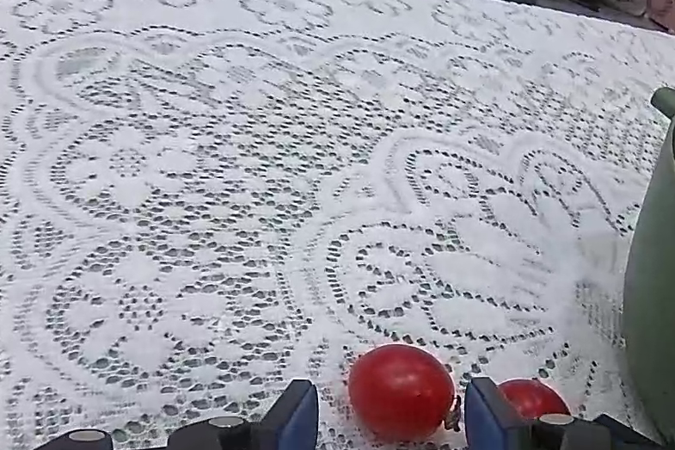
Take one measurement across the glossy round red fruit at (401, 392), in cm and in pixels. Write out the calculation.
Real size ~ 2.9 cm
Edge pixels: (401, 344), (401, 441)
Apparent size = 441 - 344 = 97 px
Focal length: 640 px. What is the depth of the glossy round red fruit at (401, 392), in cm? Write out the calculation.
Depth = focal length * real size / apparent size = 640 * 2.9 / 97 = 19.1 cm
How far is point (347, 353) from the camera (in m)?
0.209
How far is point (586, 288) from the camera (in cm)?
26.4
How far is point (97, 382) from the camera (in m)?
0.173
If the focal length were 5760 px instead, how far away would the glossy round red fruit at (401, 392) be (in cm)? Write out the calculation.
Depth = focal length * real size / apparent size = 5760 * 2.9 / 97 = 172.2 cm
